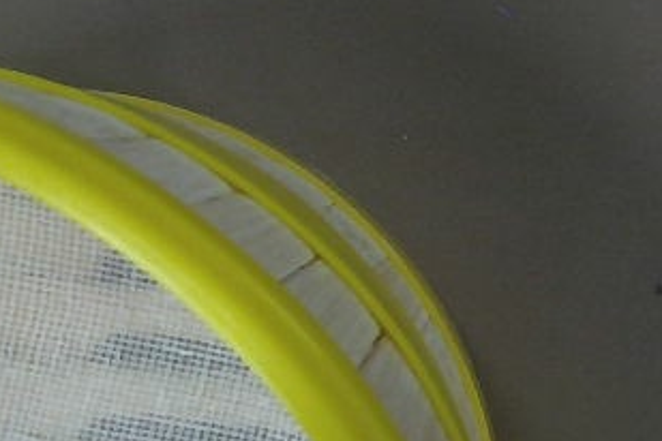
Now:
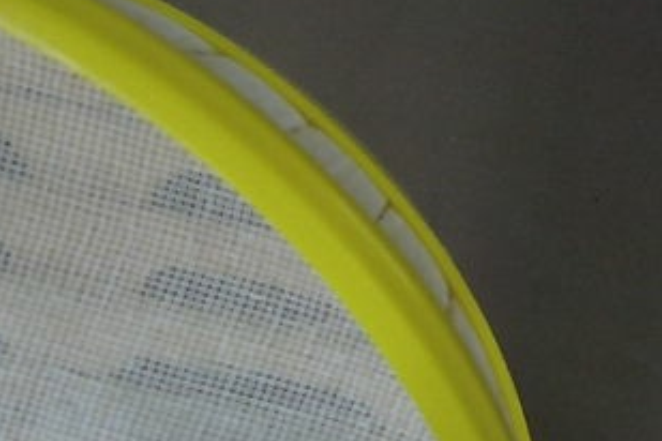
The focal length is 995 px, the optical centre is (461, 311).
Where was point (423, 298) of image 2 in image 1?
moved
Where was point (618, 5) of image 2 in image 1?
out of view
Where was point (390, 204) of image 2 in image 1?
moved
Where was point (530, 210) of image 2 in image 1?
out of view
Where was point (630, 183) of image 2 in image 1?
out of view
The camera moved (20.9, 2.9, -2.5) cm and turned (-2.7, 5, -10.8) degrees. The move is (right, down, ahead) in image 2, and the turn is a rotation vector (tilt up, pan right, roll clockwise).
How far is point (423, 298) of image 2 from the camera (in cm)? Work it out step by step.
Match in image 1: it moved, so can't triangulate
Depth: about 12.3 cm
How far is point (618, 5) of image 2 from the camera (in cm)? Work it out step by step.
Match in image 1: out of view, so can't triangulate
Depth: about 26.9 cm
